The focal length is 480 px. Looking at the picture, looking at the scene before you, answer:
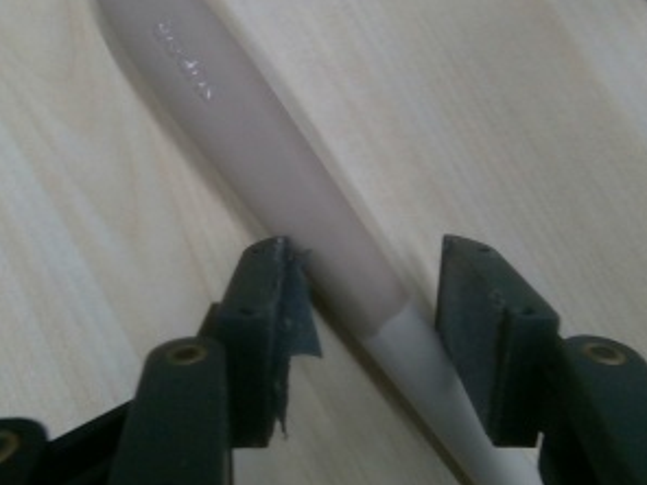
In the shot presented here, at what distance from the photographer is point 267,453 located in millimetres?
111

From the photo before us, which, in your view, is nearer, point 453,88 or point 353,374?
point 353,374

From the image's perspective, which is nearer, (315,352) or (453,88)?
(315,352)

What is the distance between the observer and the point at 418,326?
93 mm

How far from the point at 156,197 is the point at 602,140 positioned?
11.8cm

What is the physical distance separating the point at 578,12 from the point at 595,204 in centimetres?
5.5

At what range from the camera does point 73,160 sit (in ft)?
0.39

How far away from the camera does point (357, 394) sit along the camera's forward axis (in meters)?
0.10

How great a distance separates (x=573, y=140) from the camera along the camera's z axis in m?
0.13

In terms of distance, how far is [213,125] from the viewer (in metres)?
0.10

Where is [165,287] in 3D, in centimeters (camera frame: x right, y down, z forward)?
(-3.8, 1.1, 11.5)

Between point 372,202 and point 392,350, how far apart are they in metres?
0.04

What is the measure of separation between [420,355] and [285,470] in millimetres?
46

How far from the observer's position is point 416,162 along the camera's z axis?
0.404 feet

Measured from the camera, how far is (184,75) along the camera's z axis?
0.10m

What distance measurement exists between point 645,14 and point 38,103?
167 millimetres

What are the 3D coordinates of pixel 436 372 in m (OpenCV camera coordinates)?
(0.022, 0.025, 0.092)

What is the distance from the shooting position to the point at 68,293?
0.11m

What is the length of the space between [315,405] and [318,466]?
1.6 cm

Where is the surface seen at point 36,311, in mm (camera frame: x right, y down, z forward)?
(-69, 16, 112)
